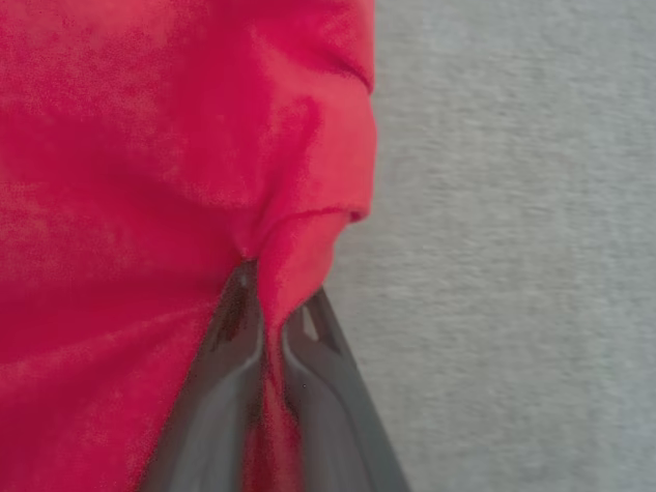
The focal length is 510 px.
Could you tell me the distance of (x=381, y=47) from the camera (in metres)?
0.12

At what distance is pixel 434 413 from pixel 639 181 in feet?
0.25

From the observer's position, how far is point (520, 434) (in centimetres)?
10.8

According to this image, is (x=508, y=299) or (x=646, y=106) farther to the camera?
(x=646, y=106)

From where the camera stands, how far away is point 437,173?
0.370 ft

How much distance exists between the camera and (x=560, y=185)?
12.1 cm

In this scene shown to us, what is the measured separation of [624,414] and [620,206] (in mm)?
48

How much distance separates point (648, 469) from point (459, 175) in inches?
3.09

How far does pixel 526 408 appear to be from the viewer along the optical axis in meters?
0.11

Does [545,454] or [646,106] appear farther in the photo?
[646,106]

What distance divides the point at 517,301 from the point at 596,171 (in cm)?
3.9

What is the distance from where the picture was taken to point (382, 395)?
0.10m

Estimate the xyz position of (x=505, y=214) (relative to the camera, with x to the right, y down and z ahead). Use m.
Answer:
(0.039, -0.007, 0.115)

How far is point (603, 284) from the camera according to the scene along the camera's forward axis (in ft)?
0.39

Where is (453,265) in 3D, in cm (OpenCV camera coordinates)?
(2.7, 0.4, 11.0)

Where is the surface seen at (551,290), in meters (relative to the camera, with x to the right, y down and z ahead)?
(0.050, 0.010, 0.115)

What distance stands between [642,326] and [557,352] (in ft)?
0.08

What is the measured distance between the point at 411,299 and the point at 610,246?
5.2cm

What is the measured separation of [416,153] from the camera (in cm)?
11.2

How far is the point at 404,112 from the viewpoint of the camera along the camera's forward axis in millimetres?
113
